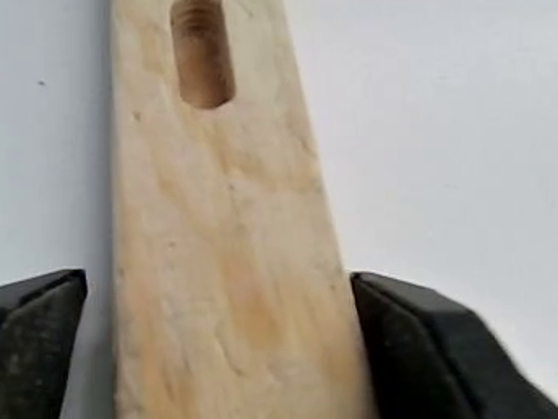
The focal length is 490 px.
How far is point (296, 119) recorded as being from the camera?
9.6 centimetres

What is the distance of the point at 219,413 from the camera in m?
0.069

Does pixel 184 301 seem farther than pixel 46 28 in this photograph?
No

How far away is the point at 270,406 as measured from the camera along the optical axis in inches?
2.80

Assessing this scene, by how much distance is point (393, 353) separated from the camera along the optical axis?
0.078m

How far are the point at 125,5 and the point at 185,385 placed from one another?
0.078m

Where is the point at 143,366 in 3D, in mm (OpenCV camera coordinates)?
(-20, 24, 71)

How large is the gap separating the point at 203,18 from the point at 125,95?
28 mm

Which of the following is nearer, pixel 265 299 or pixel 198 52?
pixel 265 299

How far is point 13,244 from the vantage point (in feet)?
0.329

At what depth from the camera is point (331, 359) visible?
0.076 meters

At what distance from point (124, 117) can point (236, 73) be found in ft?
0.079

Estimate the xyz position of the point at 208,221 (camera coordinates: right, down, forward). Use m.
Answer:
(-0.012, 0.002, 0.084)

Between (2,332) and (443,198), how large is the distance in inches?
3.71

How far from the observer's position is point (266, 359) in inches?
2.92

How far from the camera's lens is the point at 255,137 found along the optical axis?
0.305 ft

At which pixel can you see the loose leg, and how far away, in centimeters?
(223,349), 7.4 centimeters
